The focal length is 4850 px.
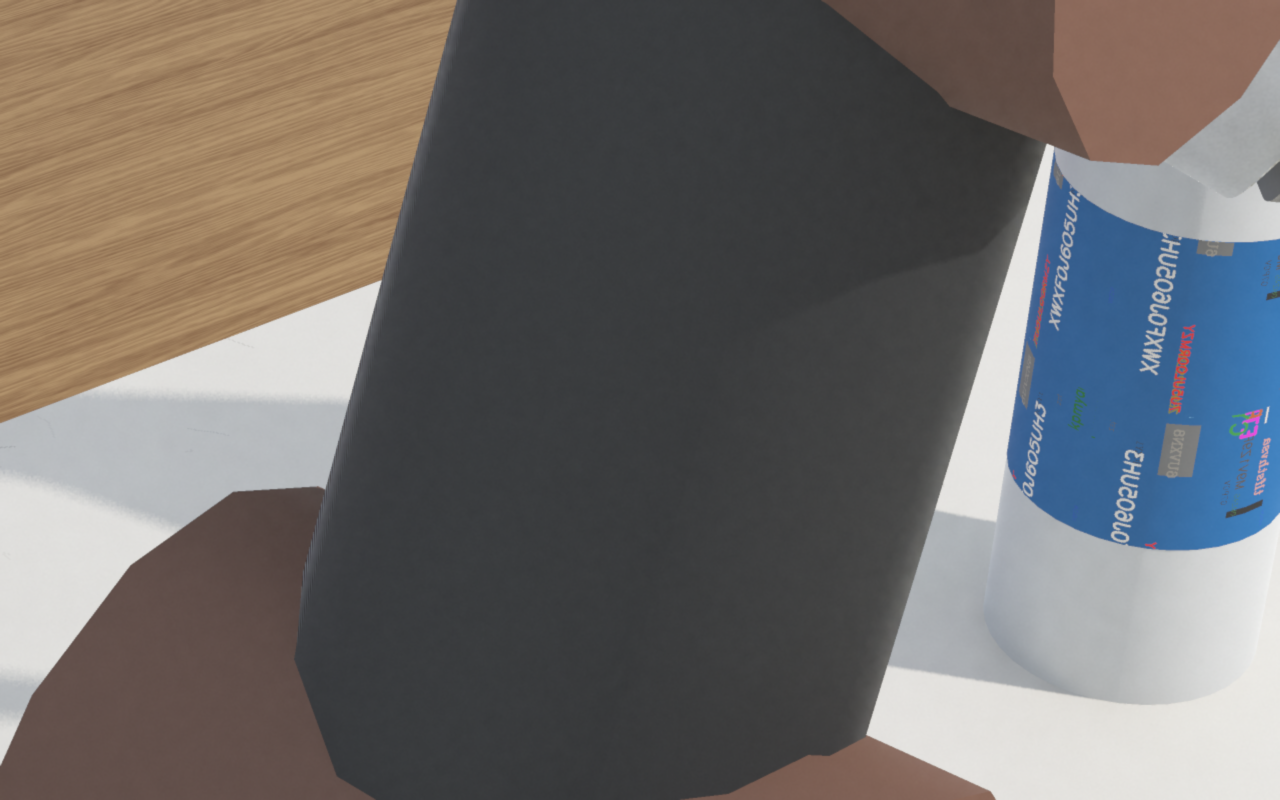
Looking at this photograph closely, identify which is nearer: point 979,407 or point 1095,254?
point 1095,254

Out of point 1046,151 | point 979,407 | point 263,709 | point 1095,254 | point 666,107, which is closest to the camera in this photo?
point 666,107

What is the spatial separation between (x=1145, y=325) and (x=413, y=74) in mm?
1821

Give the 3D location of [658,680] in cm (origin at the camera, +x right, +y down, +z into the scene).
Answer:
(0.2, 3.4, 58.6)

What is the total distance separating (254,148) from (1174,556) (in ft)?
5.649

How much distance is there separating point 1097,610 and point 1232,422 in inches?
2.11

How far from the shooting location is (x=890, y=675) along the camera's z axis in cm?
103.1

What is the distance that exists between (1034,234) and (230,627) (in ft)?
1.969

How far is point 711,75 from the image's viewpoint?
566 millimetres

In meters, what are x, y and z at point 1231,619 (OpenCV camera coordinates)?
(0.125, 0.047, 1.027)

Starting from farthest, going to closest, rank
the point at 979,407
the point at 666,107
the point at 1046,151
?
1. the point at 1046,151
2. the point at 979,407
3. the point at 666,107

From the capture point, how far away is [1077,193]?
98.0cm

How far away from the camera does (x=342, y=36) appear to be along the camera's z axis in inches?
110.61

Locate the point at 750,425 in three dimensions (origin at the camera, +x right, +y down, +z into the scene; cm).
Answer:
(1.3, 0.3, 57.8)

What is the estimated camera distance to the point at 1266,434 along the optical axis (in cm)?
100.1

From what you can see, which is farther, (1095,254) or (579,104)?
(1095,254)

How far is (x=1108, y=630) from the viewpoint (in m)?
1.021

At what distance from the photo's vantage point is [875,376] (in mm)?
583

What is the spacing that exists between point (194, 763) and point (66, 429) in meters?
0.484

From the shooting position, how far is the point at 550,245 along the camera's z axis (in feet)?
1.893

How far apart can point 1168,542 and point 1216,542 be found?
0.035 ft

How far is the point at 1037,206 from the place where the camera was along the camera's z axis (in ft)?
3.953

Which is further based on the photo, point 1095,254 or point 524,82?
point 1095,254
